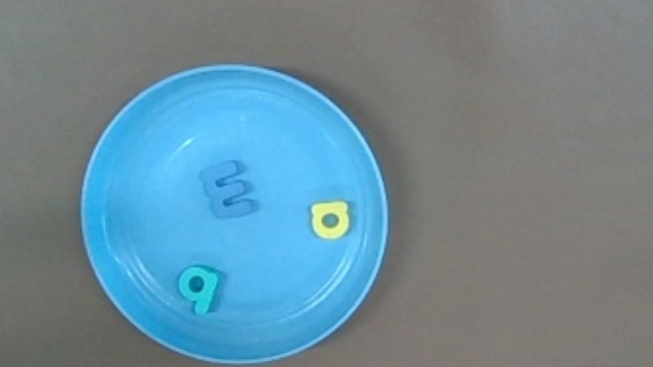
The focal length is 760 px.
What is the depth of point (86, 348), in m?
0.527
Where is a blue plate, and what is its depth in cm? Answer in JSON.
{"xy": [234, 202], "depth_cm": 50.8}
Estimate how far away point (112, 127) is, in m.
0.481
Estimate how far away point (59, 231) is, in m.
0.514
